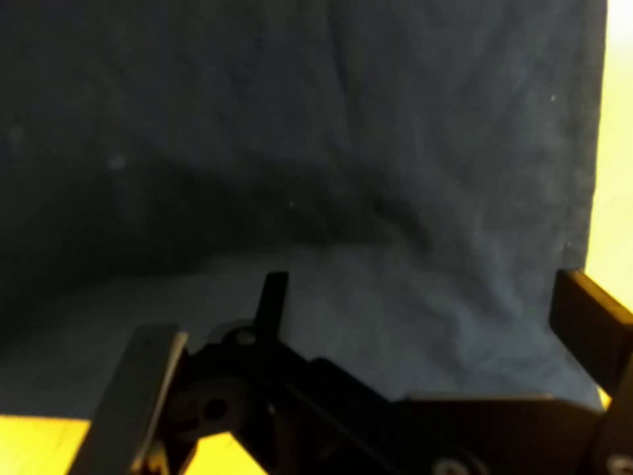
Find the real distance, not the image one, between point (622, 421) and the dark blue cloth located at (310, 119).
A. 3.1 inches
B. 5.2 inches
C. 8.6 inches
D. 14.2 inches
B

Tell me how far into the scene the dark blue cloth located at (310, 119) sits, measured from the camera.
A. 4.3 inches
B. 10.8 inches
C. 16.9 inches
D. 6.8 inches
D

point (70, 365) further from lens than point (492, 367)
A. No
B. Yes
A

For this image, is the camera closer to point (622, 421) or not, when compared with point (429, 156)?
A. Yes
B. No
A

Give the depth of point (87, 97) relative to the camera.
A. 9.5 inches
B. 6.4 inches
B

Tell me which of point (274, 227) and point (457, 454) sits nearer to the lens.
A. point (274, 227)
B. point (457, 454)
B

